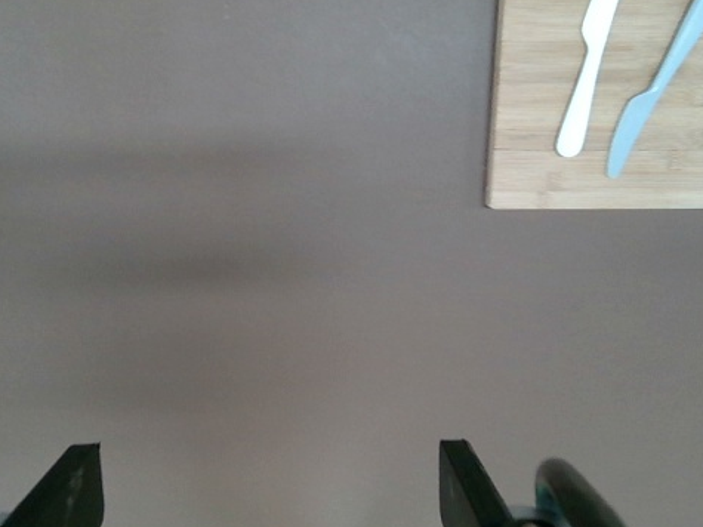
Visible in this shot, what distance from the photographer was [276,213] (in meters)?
0.538

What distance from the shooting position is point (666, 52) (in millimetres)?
508

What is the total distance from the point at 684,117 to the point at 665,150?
1.24 inches

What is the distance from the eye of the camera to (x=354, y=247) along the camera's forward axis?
553mm

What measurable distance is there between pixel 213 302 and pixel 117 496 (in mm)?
256

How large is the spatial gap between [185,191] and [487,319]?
320 millimetres

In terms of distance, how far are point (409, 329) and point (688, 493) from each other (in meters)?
0.369

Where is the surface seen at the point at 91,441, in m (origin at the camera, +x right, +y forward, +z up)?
(-0.278, 0.596, -0.191)

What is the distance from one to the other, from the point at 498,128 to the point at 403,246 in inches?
5.43

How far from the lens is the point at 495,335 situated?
589 mm

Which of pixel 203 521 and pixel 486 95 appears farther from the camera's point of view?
pixel 203 521

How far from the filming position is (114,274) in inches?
21.45

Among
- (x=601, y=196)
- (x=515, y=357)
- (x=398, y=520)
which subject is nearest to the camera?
(x=601, y=196)

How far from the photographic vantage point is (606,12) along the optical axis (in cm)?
49.5

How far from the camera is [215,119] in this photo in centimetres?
50.9

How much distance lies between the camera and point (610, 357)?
1.982ft

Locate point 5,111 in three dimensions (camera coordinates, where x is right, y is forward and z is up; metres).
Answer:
(-0.316, 0.493, 0.138)

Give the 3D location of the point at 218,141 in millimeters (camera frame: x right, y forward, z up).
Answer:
(-122, 515, 112)

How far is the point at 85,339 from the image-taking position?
563 millimetres

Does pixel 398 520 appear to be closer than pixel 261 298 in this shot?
No

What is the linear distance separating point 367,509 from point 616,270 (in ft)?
1.192

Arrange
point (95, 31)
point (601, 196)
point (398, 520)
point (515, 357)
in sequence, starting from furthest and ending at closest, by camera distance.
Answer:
point (398, 520) → point (515, 357) → point (601, 196) → point (95, 31)

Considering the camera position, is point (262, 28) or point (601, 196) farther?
point (601, 196)
